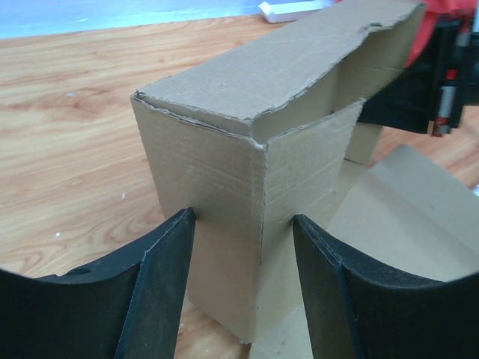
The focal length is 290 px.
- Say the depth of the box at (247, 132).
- 10 centimeters
